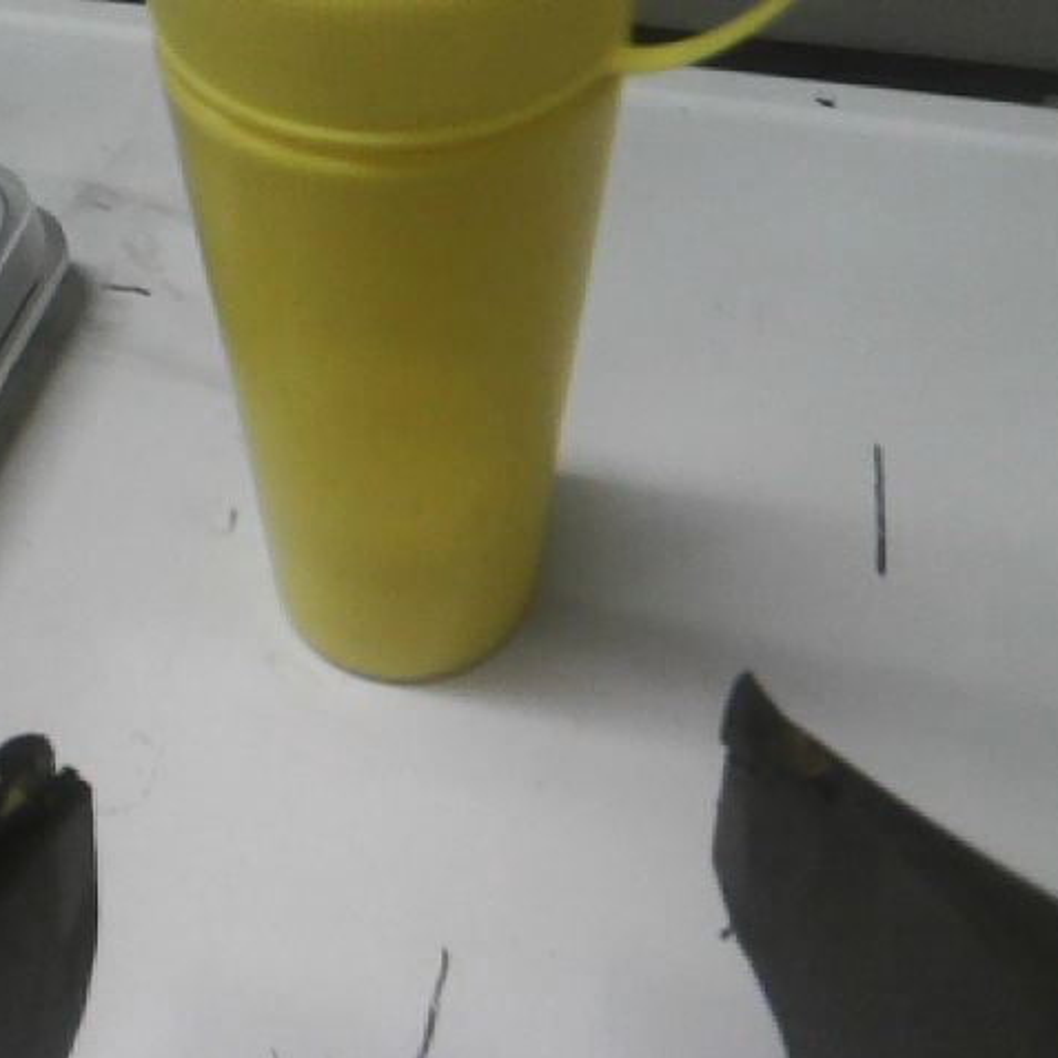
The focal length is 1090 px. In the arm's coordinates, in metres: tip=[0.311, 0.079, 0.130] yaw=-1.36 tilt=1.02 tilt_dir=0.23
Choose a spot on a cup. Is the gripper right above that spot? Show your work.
Cup: at (393, 156)
Spot straight below the gripper: (425, 1043)
Error right in the picture ≈ 0.002 m
Error up in the picture ≈ 0.066 m
Picture right, in the arm's axes = (cos(yaw), sin(yaw)) = (cos(-1.36), sin(-1.36)) = (0.209, -0.978)
Picture up, in the arm's axes = (-sin(yaw), cos(yaw)) = (0.978, 0.209)
Move = error right × picture right + error up × picture up = 0.002 × (0.209, -0.978) + 0.066 × (0.978, 0.209) = (0.065, 0.012) m
New position = tip + move = (0.311, 0.079) + (0.065, 0.012) = (0.376, 0.091) m
Distance to move = √(0.065² + 0.012²) = 0.066 m
Lined up (within 0.02 m)? 0.066 ≥ 0.02, so no
